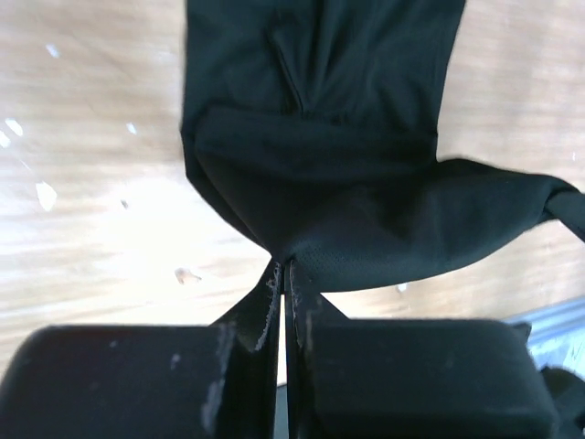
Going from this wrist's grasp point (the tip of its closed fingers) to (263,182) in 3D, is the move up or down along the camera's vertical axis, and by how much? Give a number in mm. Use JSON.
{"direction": "up", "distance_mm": 46}

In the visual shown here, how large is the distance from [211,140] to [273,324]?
0.20 metres

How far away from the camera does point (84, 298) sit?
269mm

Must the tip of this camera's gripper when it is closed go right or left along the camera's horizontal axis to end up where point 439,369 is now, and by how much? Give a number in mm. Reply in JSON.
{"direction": "right", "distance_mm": 16}

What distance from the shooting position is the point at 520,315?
53.4cm

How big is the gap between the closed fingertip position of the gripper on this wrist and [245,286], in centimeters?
18.3

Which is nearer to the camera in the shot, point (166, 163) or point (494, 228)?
point (494, 228)

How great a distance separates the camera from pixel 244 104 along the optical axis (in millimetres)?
264

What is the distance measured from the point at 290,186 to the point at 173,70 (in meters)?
0.11

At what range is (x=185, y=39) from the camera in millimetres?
236

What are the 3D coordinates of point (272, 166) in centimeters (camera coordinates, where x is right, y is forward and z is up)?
(-1.6, 27.4, 4.2)

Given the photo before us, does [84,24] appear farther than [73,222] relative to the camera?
No

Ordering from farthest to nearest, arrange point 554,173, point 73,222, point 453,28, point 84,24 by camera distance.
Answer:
point 554,173 → point 453,28 → point 73,222 → point 84,24

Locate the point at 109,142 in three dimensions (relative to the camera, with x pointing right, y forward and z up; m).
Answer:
(-0.124, 0.239, 0.053)

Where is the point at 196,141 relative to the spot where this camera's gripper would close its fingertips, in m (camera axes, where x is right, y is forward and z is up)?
(-0.067, 0.108, 0.076)

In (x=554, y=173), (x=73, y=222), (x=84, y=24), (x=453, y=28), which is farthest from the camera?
(x=554, y=173)

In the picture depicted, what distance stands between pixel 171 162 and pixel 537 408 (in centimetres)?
26.2

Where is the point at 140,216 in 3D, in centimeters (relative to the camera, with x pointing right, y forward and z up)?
(-11.3, 26.5, 0.4)

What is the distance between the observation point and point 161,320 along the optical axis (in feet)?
0.99

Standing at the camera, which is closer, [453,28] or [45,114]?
[45,114]

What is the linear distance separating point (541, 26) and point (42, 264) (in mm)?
492

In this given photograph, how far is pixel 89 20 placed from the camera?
21.3 centimetres

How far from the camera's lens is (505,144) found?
394 mm

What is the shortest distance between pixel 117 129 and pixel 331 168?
15.8 cm

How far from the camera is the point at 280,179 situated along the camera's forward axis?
0.27m

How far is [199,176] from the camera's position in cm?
26.9

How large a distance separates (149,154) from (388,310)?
305mm
